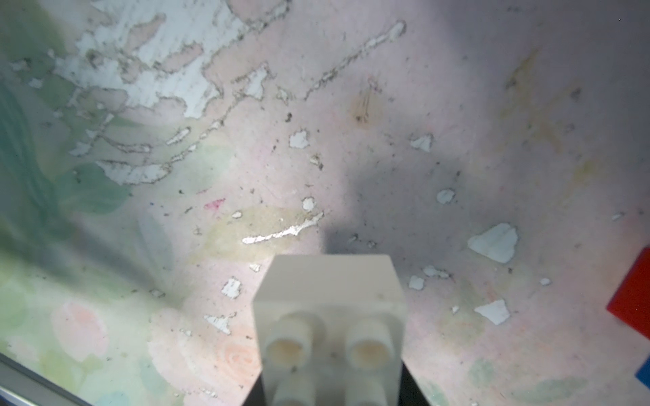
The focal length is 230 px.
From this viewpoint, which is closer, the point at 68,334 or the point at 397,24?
the point at 397,24

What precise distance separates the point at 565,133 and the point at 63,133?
0.201 metres

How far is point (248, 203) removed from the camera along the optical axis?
0.101 metres

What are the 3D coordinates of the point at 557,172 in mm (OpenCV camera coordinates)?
(90, -14, 90)

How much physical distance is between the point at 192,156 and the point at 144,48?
0.126 ft

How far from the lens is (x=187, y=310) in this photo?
122 millimetres

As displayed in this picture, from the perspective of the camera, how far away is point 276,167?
9.6 centimetres

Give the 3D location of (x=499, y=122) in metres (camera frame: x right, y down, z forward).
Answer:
(0.064, -0.030, 0.086)

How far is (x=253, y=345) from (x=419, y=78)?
14.4 cm

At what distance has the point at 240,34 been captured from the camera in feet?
0.268

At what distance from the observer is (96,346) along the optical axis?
134 millimetres

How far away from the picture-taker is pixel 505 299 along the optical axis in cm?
10.9

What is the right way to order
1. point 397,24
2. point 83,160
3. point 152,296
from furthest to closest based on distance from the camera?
point 152,296 > point 83,160 > point 397,24

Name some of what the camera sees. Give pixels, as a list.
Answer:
- white square studded brick [330,281]

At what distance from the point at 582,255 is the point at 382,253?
87 millimetres

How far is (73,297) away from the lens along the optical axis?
0.405 ft

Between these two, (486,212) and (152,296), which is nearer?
(486,212)

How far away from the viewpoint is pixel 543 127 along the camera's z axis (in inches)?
3.35
